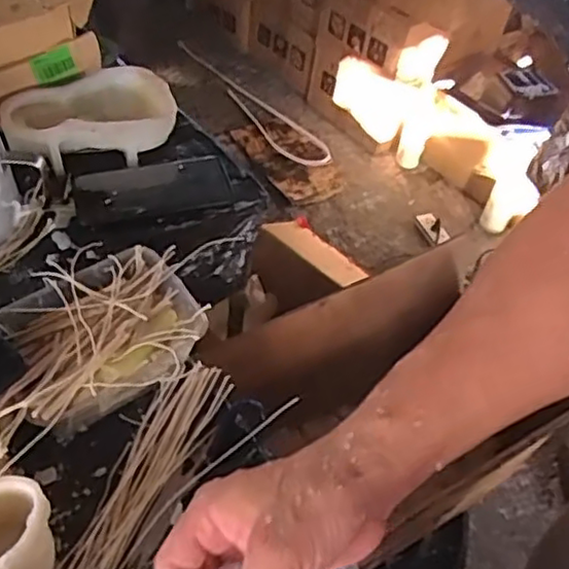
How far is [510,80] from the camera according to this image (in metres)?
1.713

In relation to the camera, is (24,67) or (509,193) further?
(509,193)

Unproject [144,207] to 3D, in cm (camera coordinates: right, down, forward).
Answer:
(-13.9, -7.6, 65.5)

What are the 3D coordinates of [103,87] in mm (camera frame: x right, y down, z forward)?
(-203, -220, 730)

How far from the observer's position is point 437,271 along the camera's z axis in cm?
82.9

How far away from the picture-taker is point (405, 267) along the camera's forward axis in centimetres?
80.3

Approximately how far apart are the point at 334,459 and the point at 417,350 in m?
0.081

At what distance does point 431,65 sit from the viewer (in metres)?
1.777

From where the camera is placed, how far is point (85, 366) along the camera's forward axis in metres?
0.513

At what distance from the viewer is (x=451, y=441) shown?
0.395m

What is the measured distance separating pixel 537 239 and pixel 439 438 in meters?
0.127

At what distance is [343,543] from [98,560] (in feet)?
0.732

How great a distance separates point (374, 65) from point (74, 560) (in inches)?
60.97

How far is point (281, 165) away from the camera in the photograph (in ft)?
5.946

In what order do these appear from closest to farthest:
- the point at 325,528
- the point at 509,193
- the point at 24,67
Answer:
the point at 325,528
the point at 24,67
the point at 509,193

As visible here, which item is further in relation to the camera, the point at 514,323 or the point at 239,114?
the point at 239,114

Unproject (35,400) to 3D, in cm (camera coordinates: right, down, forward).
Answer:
(-18.6, 8.7, 48.6)

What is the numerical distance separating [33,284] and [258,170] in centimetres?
126.3

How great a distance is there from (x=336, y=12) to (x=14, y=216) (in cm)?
141.3

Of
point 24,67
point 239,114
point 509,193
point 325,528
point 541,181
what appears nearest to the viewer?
point 325,528

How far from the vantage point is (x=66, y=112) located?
709mm

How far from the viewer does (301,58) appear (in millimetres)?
1968

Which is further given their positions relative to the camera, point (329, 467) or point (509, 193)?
point (509, 193)
